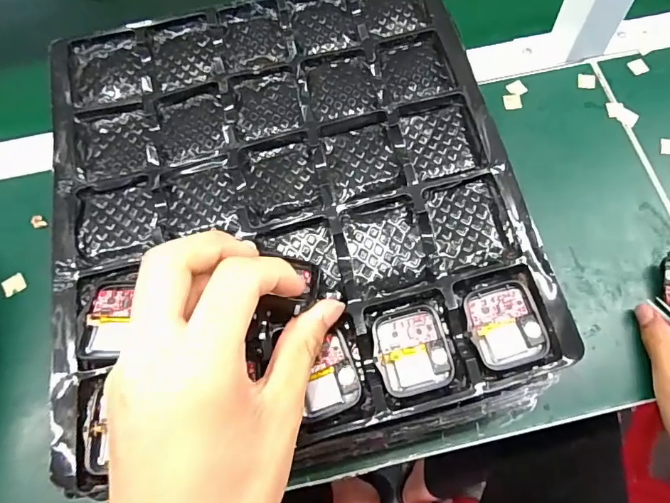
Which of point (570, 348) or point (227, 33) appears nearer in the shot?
point (570, 348)

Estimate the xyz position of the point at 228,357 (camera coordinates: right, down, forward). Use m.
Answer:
(-0.039, 0.039, 0.180)

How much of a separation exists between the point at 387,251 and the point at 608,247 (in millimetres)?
212

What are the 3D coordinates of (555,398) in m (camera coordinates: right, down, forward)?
(0.161, 0.106, 0.328)

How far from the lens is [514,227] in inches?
9.81

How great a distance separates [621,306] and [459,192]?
185 millimetres

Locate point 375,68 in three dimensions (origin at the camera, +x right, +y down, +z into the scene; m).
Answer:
(0.027, -0.124, 0.299)

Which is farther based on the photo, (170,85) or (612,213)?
(612,213)

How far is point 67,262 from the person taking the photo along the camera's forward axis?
0.275 metres

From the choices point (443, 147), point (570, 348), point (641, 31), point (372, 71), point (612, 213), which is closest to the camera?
point (570, 348)

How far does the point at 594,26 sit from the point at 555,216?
0.589 ft

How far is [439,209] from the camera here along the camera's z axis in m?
0.265

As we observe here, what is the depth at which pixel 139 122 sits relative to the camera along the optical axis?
1.022ft

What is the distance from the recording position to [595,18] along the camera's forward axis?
36.5cm

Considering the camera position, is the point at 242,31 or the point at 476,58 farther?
the point at 476,58

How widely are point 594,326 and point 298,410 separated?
24.9 cm

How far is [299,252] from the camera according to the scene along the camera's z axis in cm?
27.1

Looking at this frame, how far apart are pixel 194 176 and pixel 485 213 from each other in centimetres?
18.0

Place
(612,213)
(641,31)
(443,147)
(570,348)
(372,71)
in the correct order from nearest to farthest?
(570,348) < (443,147) < (372,71) < (612,213) < (641,31)

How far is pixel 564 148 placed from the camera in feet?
1.278

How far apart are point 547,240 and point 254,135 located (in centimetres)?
24.7

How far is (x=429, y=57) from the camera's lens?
29.5 centimetres

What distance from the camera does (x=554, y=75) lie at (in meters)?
0.413
